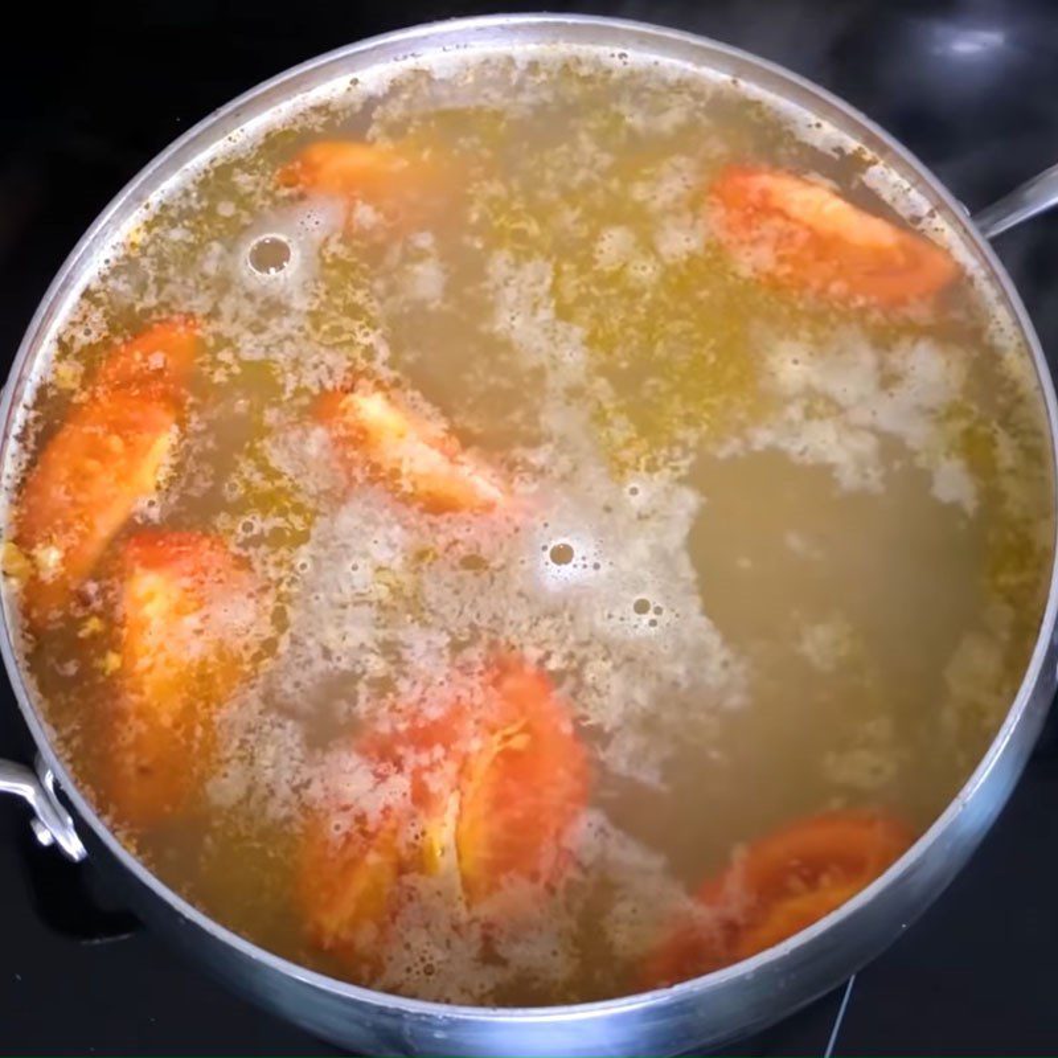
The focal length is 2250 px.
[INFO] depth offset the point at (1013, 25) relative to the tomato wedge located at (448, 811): 13.8 cm
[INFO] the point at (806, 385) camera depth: 49.6 cm
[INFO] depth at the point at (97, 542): 48.7 cm
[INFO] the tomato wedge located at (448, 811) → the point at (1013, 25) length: 27.5 cm
